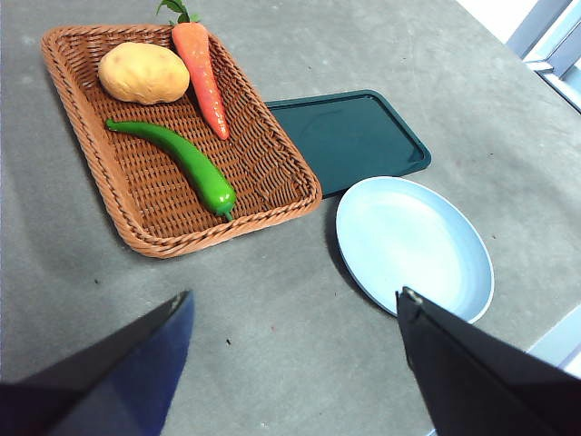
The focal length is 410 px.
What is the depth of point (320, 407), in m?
0.351
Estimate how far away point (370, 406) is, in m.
0.365
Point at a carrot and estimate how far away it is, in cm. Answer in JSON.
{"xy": [201, 68], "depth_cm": 46.3}
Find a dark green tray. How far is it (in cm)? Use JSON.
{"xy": [349, 136], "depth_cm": 57.2}
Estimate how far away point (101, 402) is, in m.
0.080
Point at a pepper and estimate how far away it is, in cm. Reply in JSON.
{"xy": [182, 159], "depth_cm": 41.1}
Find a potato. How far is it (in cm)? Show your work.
Position in the image: (143, 74)
Endpoints: (141, 103), (147, 43)
Span in the image = √((147 − 141)² + (103 − 43)²) = 60 px
Actual span ≈ 6.2 cm
Distance from the camera = focal length × actual span / span in the image = 410 × 6.2 / 60 = 42.4 cm
